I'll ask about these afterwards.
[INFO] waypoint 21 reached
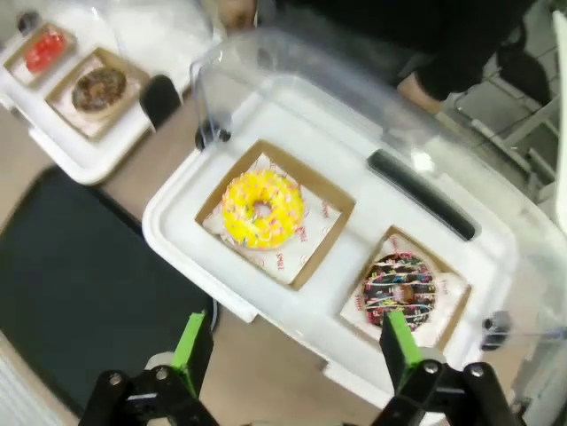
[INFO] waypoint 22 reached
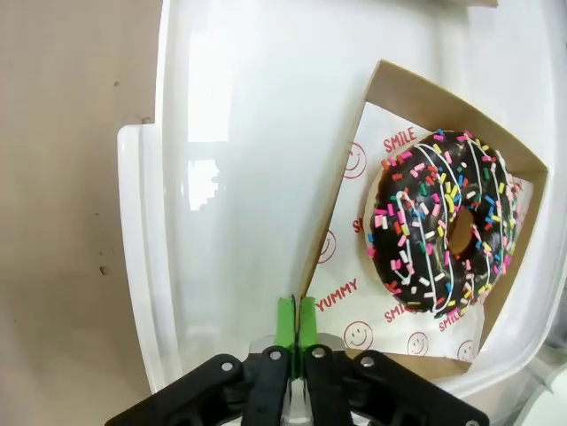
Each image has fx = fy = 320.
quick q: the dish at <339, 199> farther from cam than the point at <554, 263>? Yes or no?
No.
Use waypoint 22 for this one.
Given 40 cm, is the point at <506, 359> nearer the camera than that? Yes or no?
Yes.
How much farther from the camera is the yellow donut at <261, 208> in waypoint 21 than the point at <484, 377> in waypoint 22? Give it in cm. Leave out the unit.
17.1
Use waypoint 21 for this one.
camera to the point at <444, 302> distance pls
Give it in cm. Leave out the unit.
36.4
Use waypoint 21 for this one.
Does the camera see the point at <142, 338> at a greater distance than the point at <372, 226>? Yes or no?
No.
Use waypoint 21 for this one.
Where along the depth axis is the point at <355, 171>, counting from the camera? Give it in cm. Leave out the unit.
41.0
